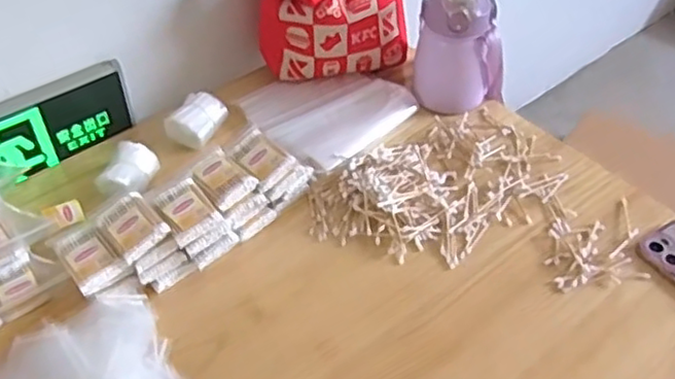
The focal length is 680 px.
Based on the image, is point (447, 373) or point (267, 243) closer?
point (447, 373)

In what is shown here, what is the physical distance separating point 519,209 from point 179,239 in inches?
16.19

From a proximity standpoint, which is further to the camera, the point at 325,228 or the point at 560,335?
the point at 325,228

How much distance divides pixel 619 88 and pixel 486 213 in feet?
4.115

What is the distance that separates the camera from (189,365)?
0.695 meters

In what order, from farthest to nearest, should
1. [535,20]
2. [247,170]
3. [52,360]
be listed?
[535,20]
[247,170]
[52,360]

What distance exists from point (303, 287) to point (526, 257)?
0.262 metres

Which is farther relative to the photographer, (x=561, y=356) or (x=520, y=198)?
(x=520, y=198)

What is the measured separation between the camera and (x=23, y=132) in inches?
33.91

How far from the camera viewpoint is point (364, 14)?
0.955 meters

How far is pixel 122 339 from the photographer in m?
0.701

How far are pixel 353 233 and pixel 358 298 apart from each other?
0.315ft

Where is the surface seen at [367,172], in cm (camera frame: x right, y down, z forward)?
(3.7, -2.1, 83.5)

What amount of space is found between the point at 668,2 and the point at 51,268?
2.062 meters

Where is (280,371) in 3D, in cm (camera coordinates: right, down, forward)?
(-5.8, 18.5, 69.3)

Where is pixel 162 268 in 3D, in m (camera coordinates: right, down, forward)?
(-0.195, 0.088, 0.756)

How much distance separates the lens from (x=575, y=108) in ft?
5.901

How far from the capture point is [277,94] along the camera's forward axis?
1.007 metres

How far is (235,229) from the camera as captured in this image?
802 mm

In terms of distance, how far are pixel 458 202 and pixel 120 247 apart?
40.0 cm

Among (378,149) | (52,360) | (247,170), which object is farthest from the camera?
(378,149)

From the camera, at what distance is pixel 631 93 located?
189.3 centimetres

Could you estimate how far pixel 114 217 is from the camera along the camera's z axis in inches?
29.97
